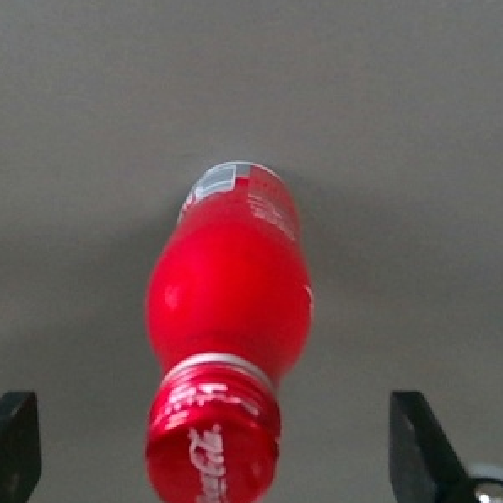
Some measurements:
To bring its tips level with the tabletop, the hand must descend 6.0 in.
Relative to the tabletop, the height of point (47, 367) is 0.0 in.
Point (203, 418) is 7.2 in above the tabletop.
